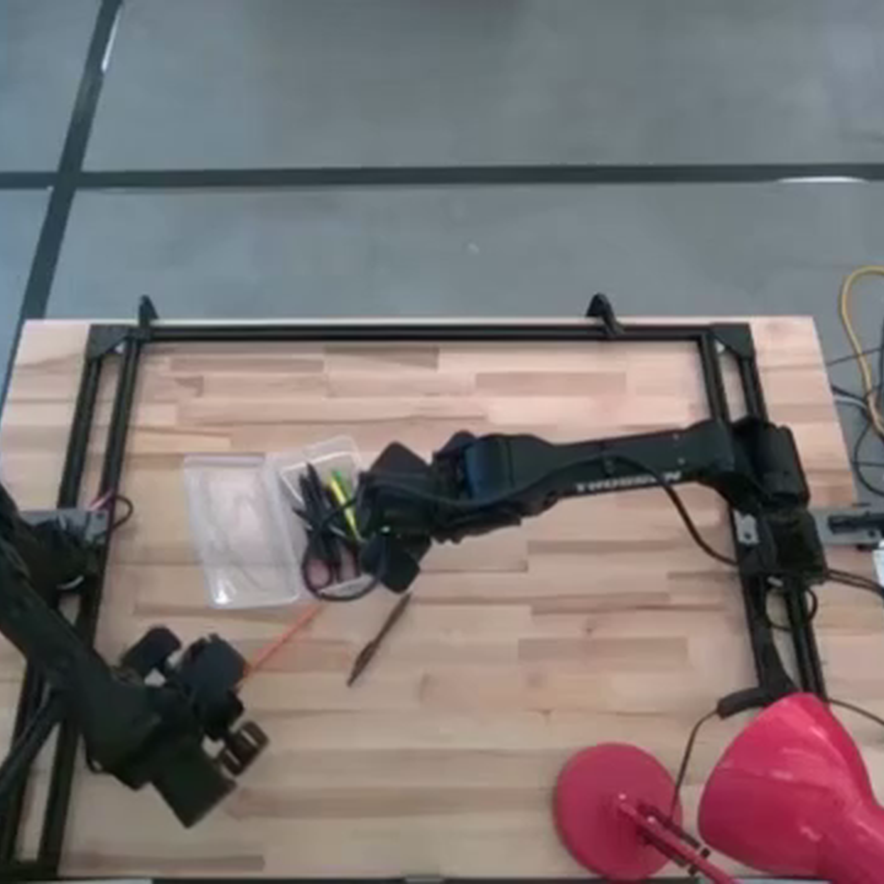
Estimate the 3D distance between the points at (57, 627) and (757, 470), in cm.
62.0
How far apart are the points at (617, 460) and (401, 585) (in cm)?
27.1
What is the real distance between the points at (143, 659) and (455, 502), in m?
0.42
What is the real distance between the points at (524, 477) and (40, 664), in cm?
43.4
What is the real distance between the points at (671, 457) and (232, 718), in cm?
54.1
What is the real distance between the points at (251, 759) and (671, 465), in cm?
53.4
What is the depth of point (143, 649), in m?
0.87
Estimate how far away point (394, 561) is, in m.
0.81
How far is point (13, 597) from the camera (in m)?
0.64
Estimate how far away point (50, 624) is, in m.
0.65
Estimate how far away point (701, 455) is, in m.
0.65
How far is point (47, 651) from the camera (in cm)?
65.3
